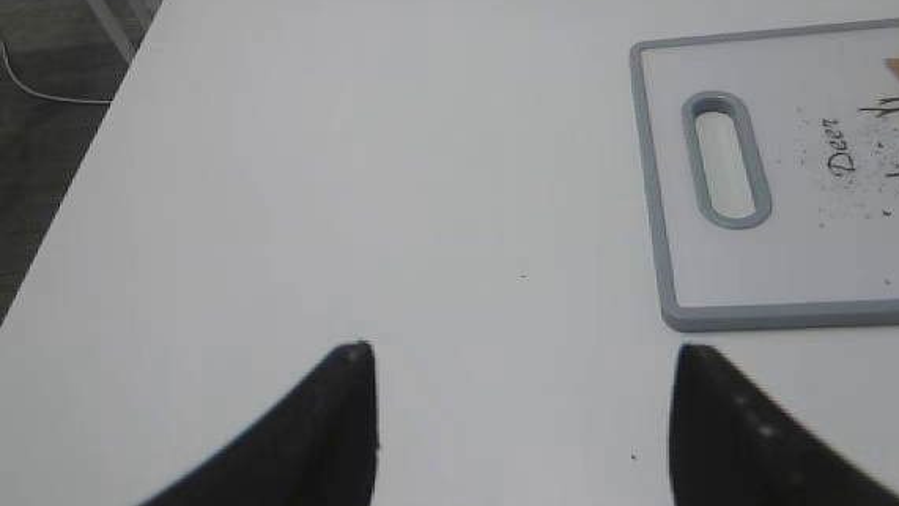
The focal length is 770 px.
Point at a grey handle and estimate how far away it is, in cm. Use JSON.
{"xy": [718, 101], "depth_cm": 49.2}
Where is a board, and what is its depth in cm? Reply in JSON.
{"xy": [844, 180], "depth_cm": 43.7}
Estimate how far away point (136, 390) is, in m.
0.415
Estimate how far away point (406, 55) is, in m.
0.577
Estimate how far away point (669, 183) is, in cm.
45.4
